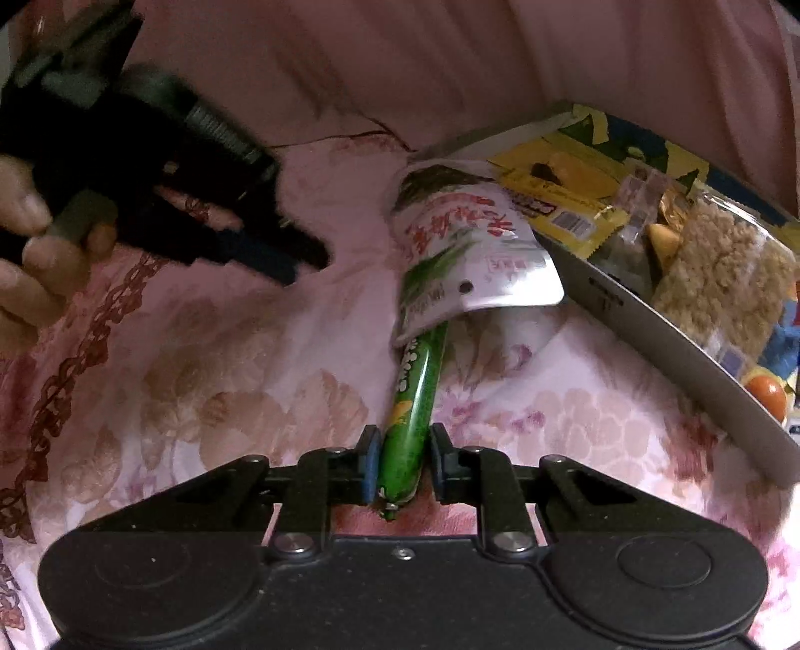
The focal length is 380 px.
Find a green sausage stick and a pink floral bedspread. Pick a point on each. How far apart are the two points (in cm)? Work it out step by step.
Green sausage stick: pixel (413, 425), depth ≈ 13.4 cm
Pink floral bedspread: pixel (240, 380), depth ≈ 19.7 cm
Offset across the image ≈ 9.6 cm
Depth offset = 19.7 - 13.4 = 6.3 cm
Straight-line distance = sqrt(offset across the image^2 + depth offset^2) = sqrt(9.6^2 + 6.3^2) = 11.5 cm
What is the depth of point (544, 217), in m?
0.212
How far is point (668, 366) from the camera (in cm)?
16.0
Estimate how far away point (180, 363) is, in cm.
20.6
